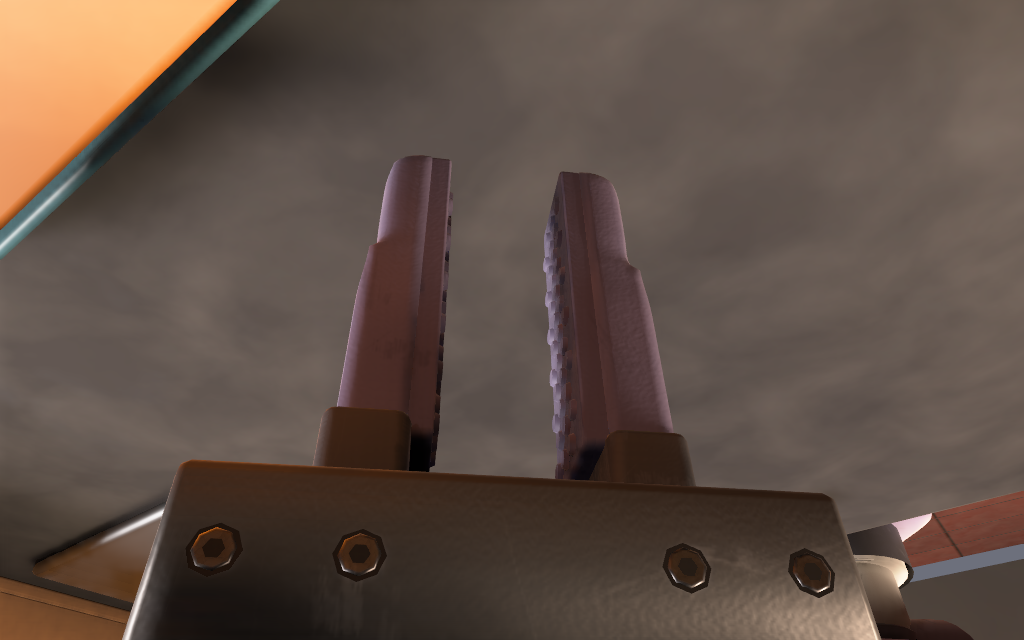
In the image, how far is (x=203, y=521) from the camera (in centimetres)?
6.4

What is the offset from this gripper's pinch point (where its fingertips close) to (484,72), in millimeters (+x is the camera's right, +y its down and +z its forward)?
(-4, -34, 29)

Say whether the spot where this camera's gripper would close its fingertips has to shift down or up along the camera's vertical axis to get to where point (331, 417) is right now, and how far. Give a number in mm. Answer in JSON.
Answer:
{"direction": "down", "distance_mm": 34}

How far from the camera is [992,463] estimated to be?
300 mm

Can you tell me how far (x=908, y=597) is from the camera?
2.53m

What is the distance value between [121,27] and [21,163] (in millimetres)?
37

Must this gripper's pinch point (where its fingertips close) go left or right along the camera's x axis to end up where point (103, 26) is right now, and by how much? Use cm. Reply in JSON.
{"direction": "left", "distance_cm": 5.8}

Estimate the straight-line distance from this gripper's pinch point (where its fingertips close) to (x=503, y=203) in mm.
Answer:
59

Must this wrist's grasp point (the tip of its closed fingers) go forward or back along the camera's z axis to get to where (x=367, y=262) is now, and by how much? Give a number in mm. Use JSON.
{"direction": "back", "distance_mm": 26}

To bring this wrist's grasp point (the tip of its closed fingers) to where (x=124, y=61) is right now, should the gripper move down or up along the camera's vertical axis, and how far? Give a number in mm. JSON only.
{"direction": "up", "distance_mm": 17}

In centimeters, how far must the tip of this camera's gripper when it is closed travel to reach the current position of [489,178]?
5.4

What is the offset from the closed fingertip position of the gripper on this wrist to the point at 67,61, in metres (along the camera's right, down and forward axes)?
(-0.065, -0.017, -0.023)

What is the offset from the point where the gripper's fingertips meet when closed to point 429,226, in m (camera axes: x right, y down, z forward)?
(-0.011, 0.008, -0.019)

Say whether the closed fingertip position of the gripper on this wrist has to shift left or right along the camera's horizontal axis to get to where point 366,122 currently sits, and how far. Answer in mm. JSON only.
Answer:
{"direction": "left", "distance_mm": 33}

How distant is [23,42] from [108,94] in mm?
12

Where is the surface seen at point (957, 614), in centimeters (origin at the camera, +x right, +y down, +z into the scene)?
(154.6, 102.2, 241.7)

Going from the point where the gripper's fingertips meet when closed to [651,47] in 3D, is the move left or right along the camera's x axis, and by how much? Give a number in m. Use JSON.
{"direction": "right", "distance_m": 0.033}

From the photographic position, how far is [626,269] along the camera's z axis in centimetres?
10.8

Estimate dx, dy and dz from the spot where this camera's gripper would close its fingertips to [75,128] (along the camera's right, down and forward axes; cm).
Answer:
(-7.0, -0.9, -1.3)
